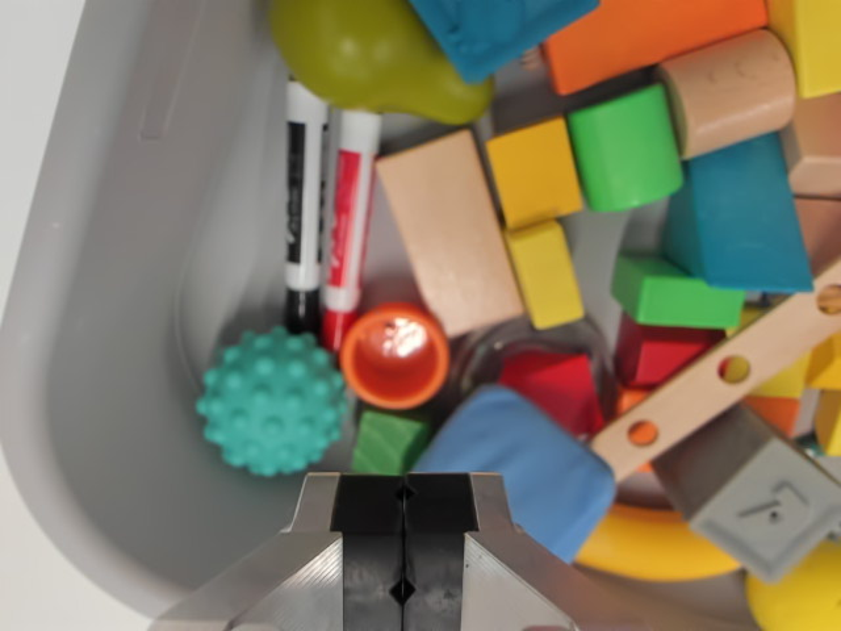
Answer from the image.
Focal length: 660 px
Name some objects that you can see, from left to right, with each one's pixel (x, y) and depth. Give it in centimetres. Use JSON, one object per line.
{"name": "teal spiky ball", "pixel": [273, 402], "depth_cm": 28.4}
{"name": "red marker", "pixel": [360, 132], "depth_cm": 29.7}
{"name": "green half-cylinder block", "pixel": [388, 443], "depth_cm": 31.8}
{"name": "orange cup", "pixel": [396, 356], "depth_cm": 34.2}
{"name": "natural wooden block", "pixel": [442, 205], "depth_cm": 30.3}
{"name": "blue block", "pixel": [478, 37], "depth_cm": 24.1}
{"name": "yellow block", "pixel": [534, 167], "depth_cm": 28.5}
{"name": "yellow block", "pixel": [548, 283], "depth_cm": 28.9}
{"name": "blue block", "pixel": [557, 489], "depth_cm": 27.9}
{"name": "natural wooden block", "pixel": [619, 37], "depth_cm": 28.0}
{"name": "green half-cylinder block", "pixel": [626, 149], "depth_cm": 27.9}
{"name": "green half-cylinder block", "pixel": [651, 289], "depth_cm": 29.2}
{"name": "blue block", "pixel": [733, 222], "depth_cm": 28.9}
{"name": "natural wooden block", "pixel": [736, 90], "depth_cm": 27.1}
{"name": "yellow block", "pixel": [790, 383], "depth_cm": 32.8}
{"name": "natural wooden block", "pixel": [812, 140], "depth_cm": 29.4}

